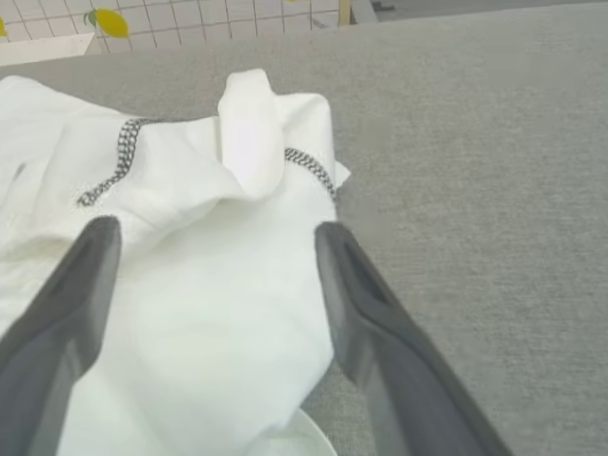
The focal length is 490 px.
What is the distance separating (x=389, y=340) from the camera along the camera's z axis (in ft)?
0.270

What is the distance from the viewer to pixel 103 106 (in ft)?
1.070

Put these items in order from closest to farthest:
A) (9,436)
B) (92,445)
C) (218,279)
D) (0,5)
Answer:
(9,436) → (92,445) → (218,279) → (0,5)

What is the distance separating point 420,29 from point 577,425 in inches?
11.20

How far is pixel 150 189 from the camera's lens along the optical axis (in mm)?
152

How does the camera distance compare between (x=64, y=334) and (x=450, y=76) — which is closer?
(x=64, y=334)

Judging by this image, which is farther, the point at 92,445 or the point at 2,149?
the point at 2,149

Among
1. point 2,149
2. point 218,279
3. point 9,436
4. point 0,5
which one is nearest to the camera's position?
point 9,436

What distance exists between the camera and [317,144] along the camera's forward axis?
0.714ft

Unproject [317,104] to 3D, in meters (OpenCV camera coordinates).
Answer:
(0.006, -0.058, 0.233)

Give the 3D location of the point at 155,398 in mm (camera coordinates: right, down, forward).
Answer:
(-44, 52, 148)

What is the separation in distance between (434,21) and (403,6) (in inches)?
28.97

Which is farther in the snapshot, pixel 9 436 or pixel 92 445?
pixel 92 445

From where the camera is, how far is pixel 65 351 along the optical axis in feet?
0.239

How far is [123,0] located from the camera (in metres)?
0.814

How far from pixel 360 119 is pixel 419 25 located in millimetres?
133

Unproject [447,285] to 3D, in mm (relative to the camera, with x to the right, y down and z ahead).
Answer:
(59, 23, 226)

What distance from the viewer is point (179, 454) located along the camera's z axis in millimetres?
146

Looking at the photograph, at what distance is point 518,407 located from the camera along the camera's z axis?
195 mm

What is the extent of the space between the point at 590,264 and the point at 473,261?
46 millimetres

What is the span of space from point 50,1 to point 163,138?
0.844 m

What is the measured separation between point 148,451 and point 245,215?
83 mm

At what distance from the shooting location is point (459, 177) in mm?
267
